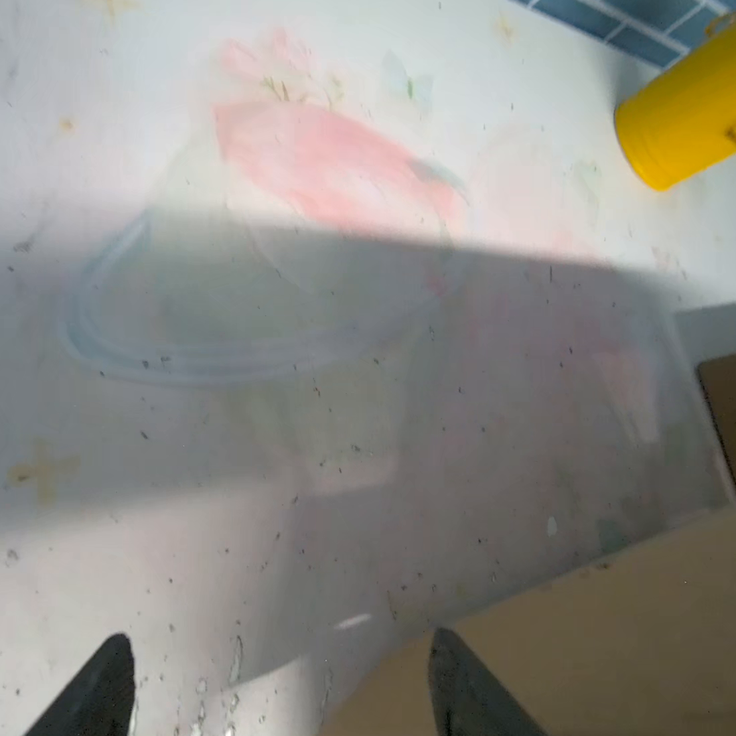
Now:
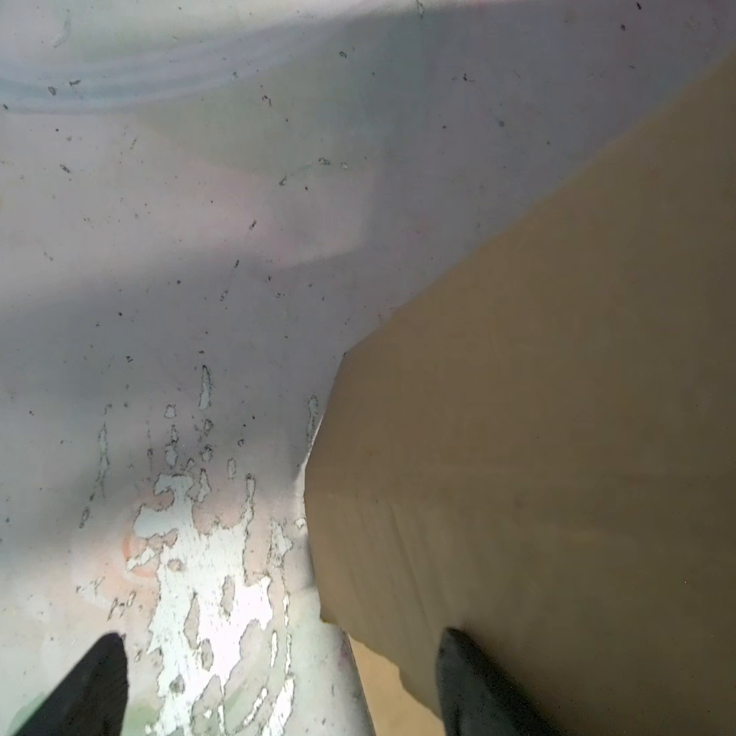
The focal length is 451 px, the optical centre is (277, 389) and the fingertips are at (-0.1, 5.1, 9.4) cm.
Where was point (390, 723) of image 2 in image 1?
out of view
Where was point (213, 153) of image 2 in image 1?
[269, 432]
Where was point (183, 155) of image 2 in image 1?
[245, 432]
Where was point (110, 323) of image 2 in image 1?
[159, 590]
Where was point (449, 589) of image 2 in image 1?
out of view
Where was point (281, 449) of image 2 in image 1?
[296, 726]
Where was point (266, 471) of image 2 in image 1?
out of view
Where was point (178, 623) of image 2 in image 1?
out of view
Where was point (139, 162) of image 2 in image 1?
[209, 434]
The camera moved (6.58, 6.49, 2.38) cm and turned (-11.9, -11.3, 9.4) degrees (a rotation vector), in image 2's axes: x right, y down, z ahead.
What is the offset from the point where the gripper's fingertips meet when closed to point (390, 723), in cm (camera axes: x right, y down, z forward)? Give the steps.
Match in image 1: out of view, so can't triangulate
Depth by eye ~ 18.3 cm
Right of the camera ~ 4.6 cm
Down from the camera ~ 12.6 cm
Offset = (right, down, depth) - fingertips = (4.6, 12.6, 18.3) - (-0.1, 5.1, 9.4) = (4.7, 7.5, 8.9) cm
Between the fingers? no
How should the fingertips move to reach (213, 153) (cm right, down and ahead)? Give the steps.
Match in image 1: (269, 432)
Lens distortion: small, but non-square pixels can throw off triangulation
Depth by eye ~ 19.1 cm
Right of the camera ~ -2.7 cm
Down from the camera ~ -9.4 cm
Offset = (right, down, depth) - fingertips = (-2.7, -9.4, 19.1) - (-0.1, 5.1, 9.4) = (-2.6, -14.5, 9.7) cm
Between the fingers? no
